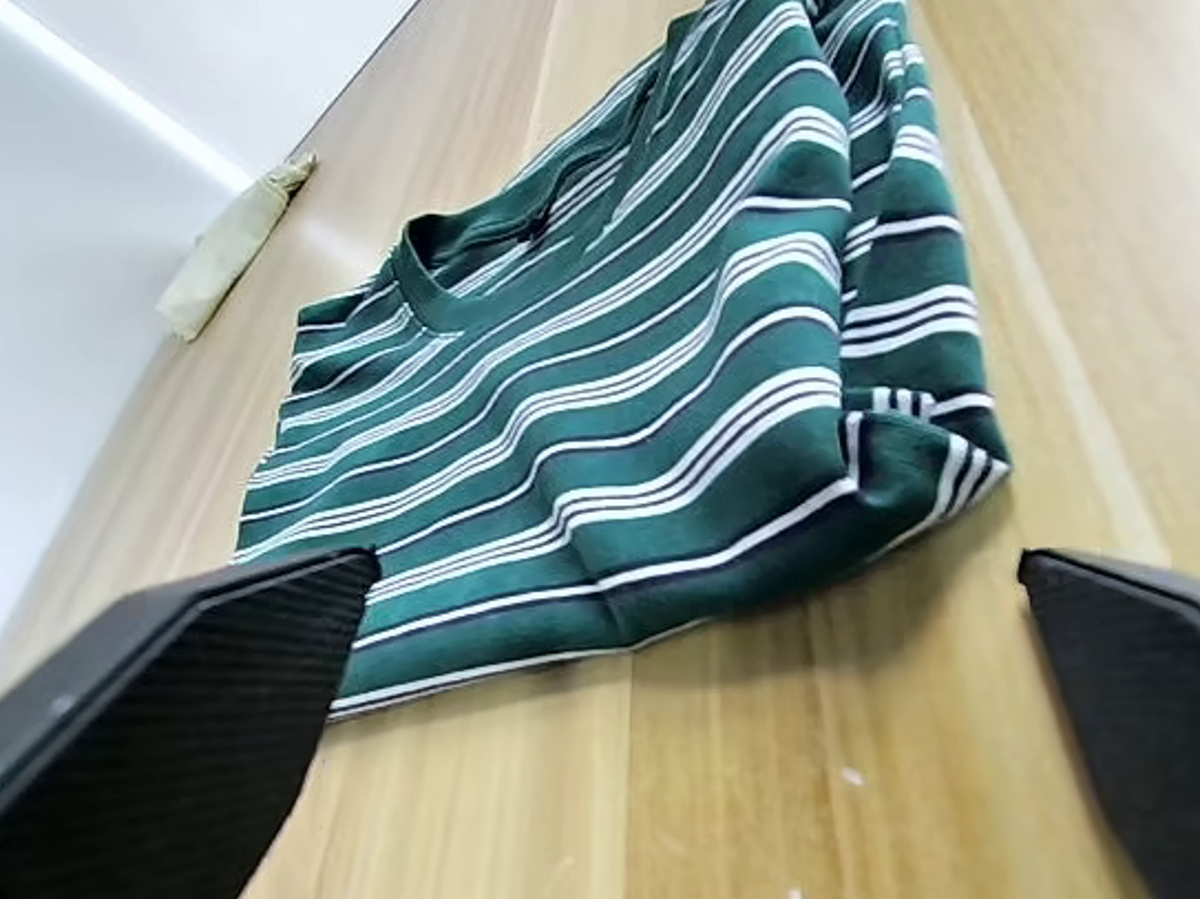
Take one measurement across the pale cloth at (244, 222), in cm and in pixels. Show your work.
Physical size ≈ 19.0 cm
Edges: (171, 325), (288, 162)
Apparent size = sqrt((288 - 171)^2 + (325 - 162)^2) = 201 px
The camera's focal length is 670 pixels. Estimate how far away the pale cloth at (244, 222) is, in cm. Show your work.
Depth = focal length * physical size / apparent size = 670 * 19.0 / 201 = 63.3 cm
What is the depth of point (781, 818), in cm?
10.9
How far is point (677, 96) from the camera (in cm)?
21.6
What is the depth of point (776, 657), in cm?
12.3
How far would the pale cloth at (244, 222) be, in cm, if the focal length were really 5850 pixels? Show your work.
Depth = focal length * physical size / apparent size = 5850 * 19.0 / 201 = 553.0 cm
